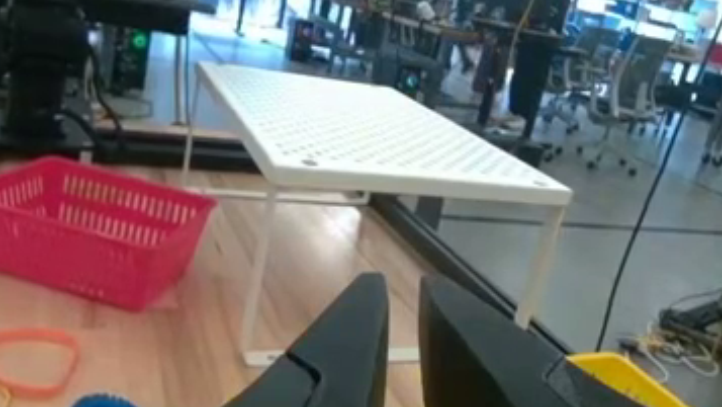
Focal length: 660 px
Query: Can you tell how far the point at (352, 126) is from the camera? No need to be exact.
Result: Around 51 cm
Query: Which object, the point at (601, 296) or the point at (73, 241), has more distance to the camera?
Result: The point at (601, 296)
Query: I need to know: is the point at (251, 322) nearer the camera than the point at (642, 45) is? Return a boolean.
Result: True
Query: How far into the scene is the point at (650, 397), counting from the camera? No need to be exact.
Result: Around 39 cm
Query: From the viewpoint of this shot, is the point at (413, 165) under 84 cm away? Return a boolean.
Result: True
Query: For the log: distance between the point at (352, 126) and the point at (642, 45)? No need to be exact.
Result: Around 401 cm
